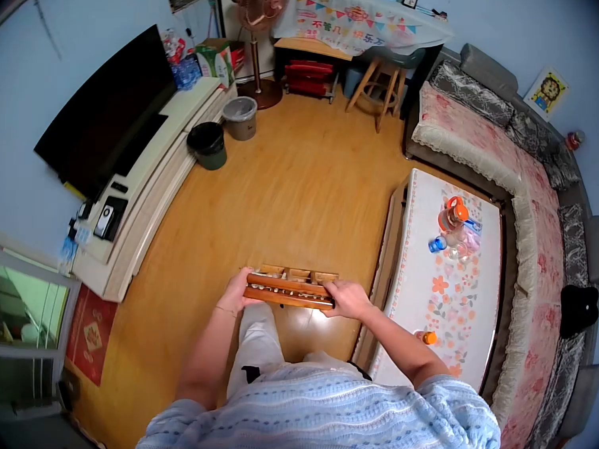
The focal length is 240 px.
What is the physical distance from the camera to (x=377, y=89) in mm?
1795

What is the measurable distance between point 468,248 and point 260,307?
1132mm

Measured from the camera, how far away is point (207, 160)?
4.869ft

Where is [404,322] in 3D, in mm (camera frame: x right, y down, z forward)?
(465, 432, 942)

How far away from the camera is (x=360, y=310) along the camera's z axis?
535 millimetres

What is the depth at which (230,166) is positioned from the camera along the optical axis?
1645mm

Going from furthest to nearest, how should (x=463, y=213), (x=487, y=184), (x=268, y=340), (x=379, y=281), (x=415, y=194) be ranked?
(x=487, y=184) > (x=379, y=281) > (x=415, y=194) > (x=463, y=213) > (x=268, y=340)

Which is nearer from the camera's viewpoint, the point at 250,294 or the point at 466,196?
the point at 250,294

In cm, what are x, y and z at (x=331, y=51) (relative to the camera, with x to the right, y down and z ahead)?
(21.5, -119.3, 135.0)

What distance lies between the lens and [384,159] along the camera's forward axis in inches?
68.42

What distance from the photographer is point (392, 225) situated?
141.7cm

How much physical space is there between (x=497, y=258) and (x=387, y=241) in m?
0.715

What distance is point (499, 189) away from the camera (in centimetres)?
151.3

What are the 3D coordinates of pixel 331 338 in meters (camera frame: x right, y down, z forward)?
(0.182, 0.647, 1.260)

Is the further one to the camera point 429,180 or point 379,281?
point 379,281

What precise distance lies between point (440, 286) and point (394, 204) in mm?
670

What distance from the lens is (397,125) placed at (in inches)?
72.53

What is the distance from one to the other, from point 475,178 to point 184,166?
2.154m

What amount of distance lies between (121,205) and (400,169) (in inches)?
74.39

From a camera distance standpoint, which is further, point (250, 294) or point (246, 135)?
point (246, 135)

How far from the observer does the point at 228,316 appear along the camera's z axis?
1.603ft

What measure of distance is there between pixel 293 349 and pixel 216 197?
3.518 ft

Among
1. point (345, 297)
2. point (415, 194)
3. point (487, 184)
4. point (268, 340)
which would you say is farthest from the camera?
point (487, 184)
